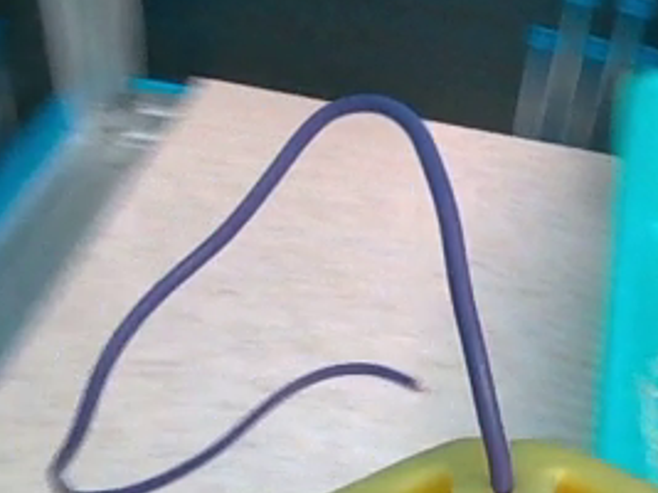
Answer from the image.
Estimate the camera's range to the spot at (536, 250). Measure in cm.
61.2cm
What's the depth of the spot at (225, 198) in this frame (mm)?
643mm
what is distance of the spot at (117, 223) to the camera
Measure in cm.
62.4cm
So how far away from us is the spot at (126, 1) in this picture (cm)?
71.1cm
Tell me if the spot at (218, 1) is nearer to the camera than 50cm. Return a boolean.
False
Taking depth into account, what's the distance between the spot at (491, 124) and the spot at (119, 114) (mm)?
275mm
